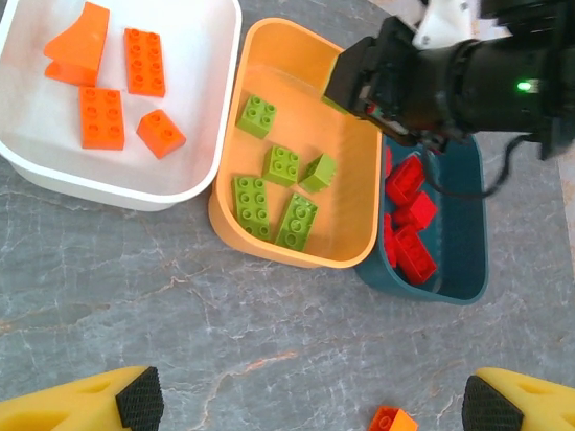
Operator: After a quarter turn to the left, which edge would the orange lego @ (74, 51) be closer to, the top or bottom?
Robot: bottom
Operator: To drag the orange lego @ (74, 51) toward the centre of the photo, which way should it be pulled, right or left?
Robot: right
